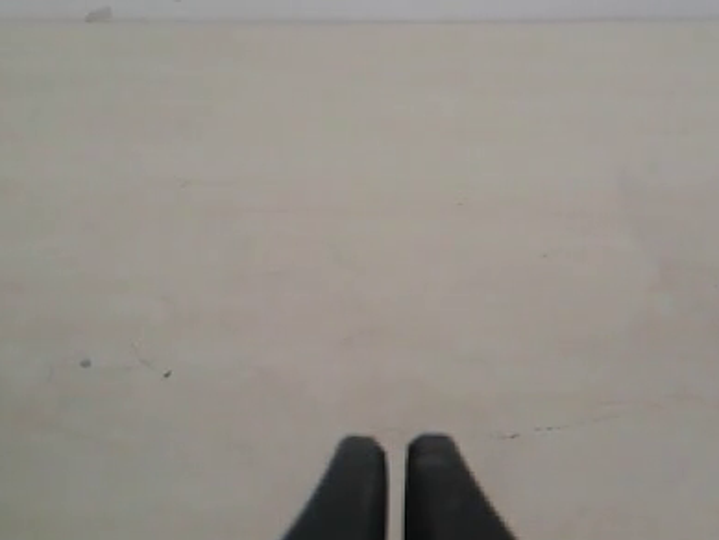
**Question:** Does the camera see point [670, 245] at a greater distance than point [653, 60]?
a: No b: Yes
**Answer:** a

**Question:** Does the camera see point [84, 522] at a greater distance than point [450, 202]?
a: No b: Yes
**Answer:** a

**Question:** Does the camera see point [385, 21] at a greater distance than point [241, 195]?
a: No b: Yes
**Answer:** b

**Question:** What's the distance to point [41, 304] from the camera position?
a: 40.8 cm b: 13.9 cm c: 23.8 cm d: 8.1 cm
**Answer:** a

